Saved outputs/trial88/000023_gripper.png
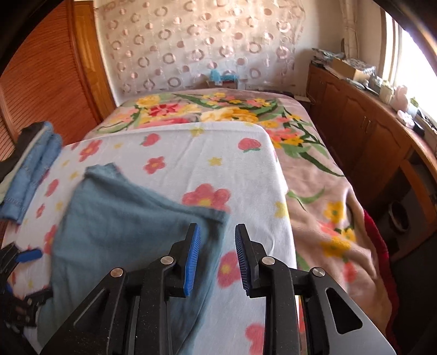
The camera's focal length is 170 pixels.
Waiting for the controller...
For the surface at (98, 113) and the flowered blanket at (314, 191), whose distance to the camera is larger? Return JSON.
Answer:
{"answer": "surface at (98, 113)"}
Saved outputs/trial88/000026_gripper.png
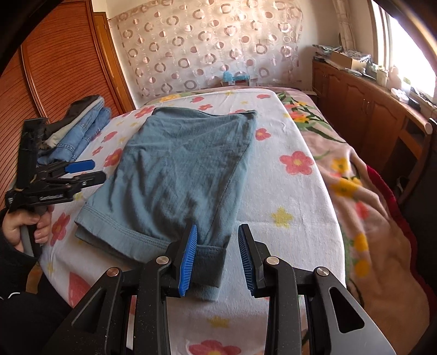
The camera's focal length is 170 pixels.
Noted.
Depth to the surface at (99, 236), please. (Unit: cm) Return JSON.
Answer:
{"answer_cm": 14.5}
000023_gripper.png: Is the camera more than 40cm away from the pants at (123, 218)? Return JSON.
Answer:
{"answer": false}
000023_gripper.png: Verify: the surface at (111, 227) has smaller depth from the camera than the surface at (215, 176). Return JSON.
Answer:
{"answer": true}
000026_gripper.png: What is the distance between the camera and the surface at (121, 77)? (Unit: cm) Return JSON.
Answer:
{"answer_cm": 161.6}
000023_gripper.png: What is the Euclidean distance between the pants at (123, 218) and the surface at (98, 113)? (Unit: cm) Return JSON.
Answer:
{"answer_cm": 134.3}
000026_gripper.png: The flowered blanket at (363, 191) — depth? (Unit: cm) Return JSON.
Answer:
{"answer_cm": 38.9}
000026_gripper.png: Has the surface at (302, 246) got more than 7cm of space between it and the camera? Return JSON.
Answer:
{"answer": true}
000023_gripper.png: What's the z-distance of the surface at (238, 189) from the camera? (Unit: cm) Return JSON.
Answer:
{"answer_cm": 20.6}
